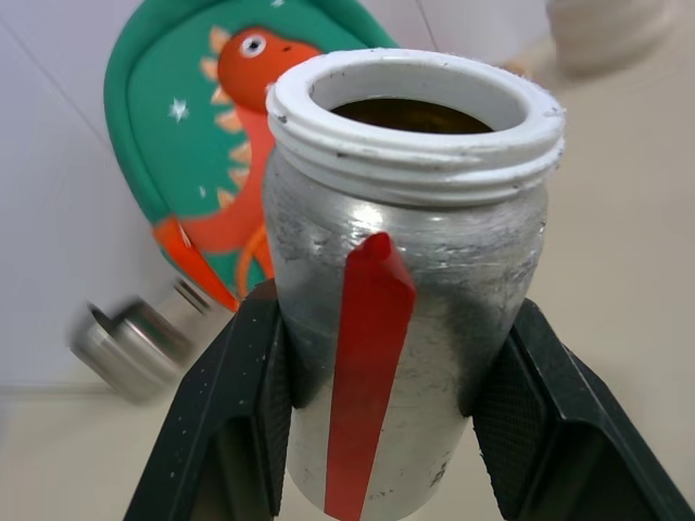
> Say the depth of point (367,17). Give it in millimeters. A rough figure will do. Digits only.
347
> Between point (531,201) and point (213,78), what's closest to the camera?
point (531,201)
> What's the camera's distance to point (260,245)? Give it in millimeters. A rough figure will do. Digits only.
343
> Say the depth of point (368,185). Give it in millimeters. A rough figure will do. Digits only.
54
> Does point (148,106) or point (188,342) sit farther from the camera?
point (188,342)
